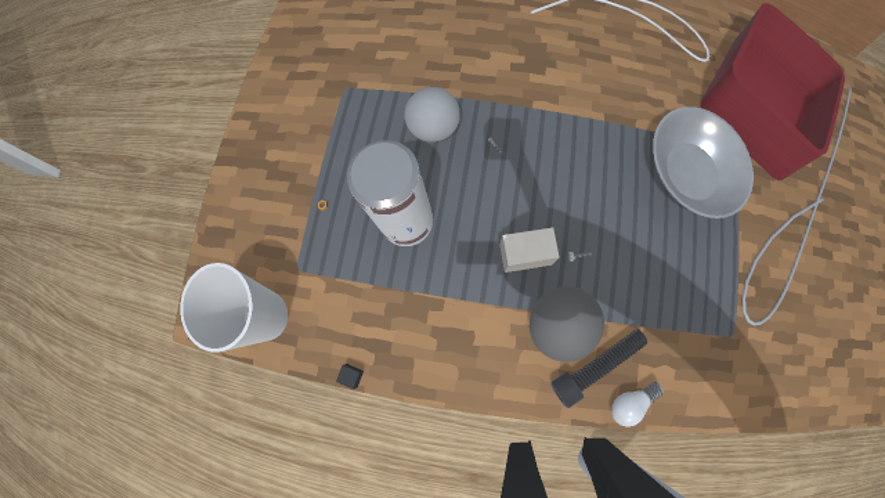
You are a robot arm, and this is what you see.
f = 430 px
<question>Distance from the jaw tips to the bulb along the approach axis? Reply in plain English.</question>
<answer>Close to 21.0 cm.</answer>
<question>Distance from the jaw tips to the block at (350,376) along the approach axis? Reply in plain English.</question>
<answer>Close to 24.1 cm.</answer>
<question>Distance from the jaw tips to the bolt at (596,368) along the approach axis? Reply in plain English.</question>
<answer>Close to 23.4 cm.</answer>
<question>Distance from the jaw tips to the ball at (566,324) along the approach axis? Reply in plain English.</question>
<answer>Close to 20.8 cm.</answer>
<question>Distance from the jaw tips to the block at (528,249) along the approach axis? Reply in plain English.</question>
<answer>Close to 25.9 cm.</answer>
